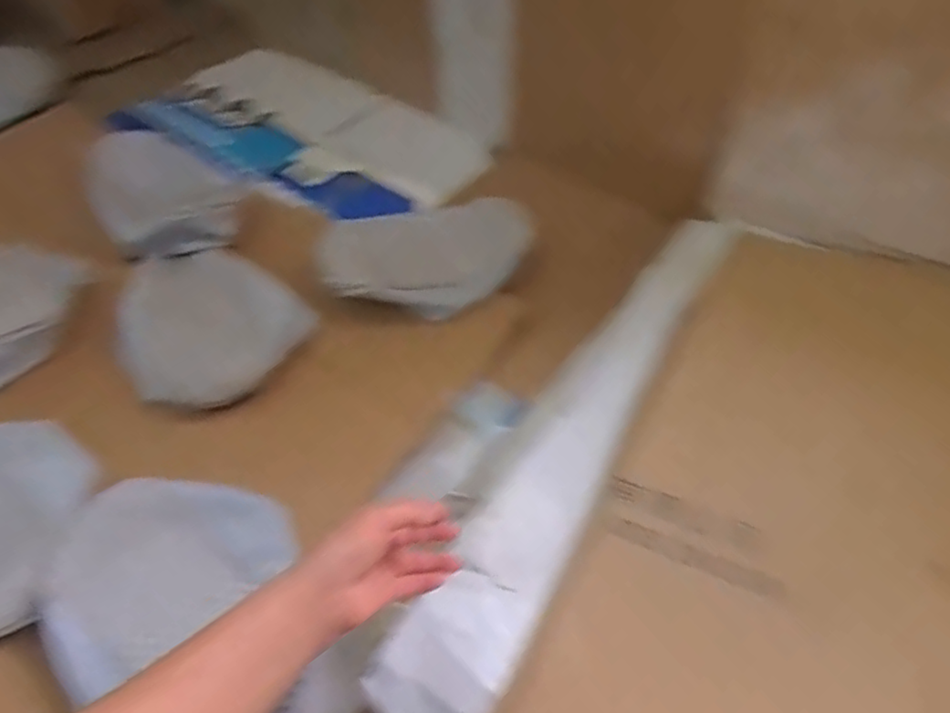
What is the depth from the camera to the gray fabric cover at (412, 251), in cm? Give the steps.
Edges: (319, 273), (535, 238)
Actual span across the view ≈ 30.9 cm
Span in the image = √((535 − 319)² + (273 − 238)²) = 219 px
Focal length ≈ 680 px
Depth = focal length × actual span ÷ span in the image = 680 × 30.9 ÷ 219 = 95.9 cm
